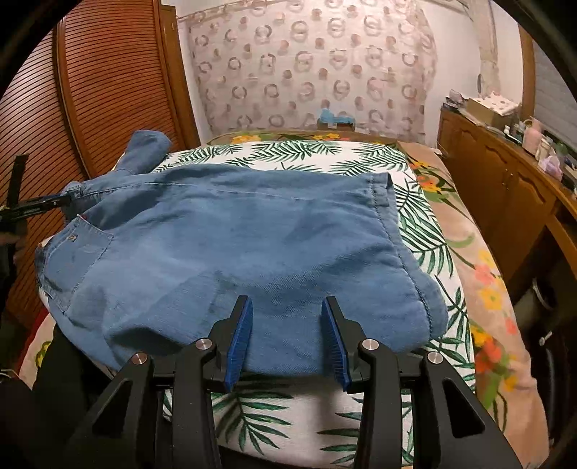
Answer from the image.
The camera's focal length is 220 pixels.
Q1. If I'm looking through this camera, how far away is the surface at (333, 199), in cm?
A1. 24.0

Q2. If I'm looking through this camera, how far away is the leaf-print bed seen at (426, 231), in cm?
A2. 24.3

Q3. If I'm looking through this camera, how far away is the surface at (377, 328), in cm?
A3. 13.4

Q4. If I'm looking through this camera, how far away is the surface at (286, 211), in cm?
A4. 23.5

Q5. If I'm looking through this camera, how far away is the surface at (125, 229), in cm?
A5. 24.3

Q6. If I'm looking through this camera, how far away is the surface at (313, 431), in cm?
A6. 11.2

